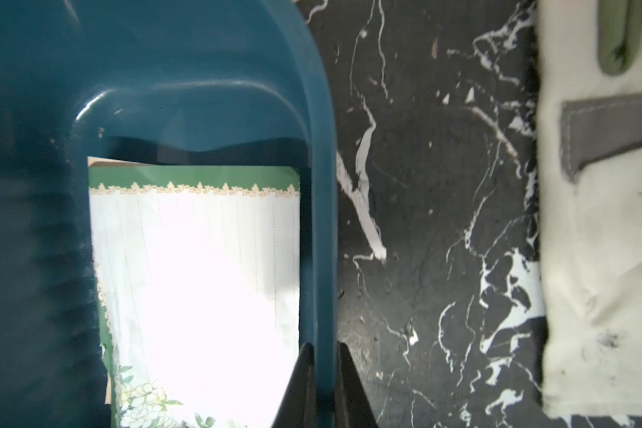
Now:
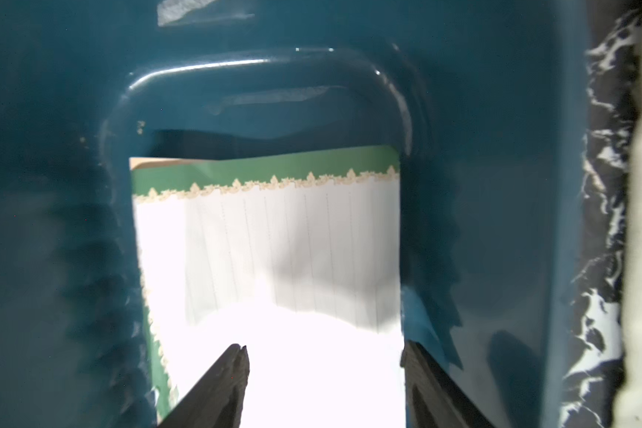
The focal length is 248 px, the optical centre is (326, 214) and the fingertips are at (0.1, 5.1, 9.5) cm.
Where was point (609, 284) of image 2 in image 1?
[529, 244]
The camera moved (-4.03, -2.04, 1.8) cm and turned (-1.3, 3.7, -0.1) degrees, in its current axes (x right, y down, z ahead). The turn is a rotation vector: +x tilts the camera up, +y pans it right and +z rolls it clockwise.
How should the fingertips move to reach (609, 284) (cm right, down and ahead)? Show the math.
Same point in image 1: (529, 244)
Lens distortion: small
With the camera's turn undone = (529, 244) rotated by (1.3, -3.7, 0.1) degrees = (503, 237)
Parallax in x = 503 - 609 = -106 px
Pixels from centre = 503 - 326 = 177 px
Depth = (focal length · move right - pixels from centre · move ahead) / parallax = (248 · (-4.03) - 177 · 1.8) / (-106) = (-999.44 - 318.6) / (-106) = -1318.04 / (-106) = 12.4 cm
Right of the camera ≈ 14.2 cm
Down from the camera ≈ 3.3 cm
From the fingertips = (right, down, depth) - fingertips = (14.2, 3.3, 12.4) - (0.1, 5.1, 9.5) = (14.1, -1.8, 2.9) cm
Between the fingers? no
